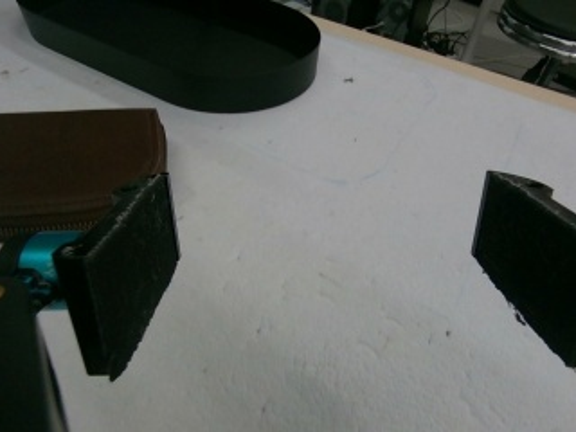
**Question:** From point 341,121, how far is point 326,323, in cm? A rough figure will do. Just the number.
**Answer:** 17

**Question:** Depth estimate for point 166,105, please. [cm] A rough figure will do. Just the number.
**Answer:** 29

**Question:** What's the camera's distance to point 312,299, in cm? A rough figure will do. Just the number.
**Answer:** 19

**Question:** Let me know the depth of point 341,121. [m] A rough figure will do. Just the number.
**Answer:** 0.29

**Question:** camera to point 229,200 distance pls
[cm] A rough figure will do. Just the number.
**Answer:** 23

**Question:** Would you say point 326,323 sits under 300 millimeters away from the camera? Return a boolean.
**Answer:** True

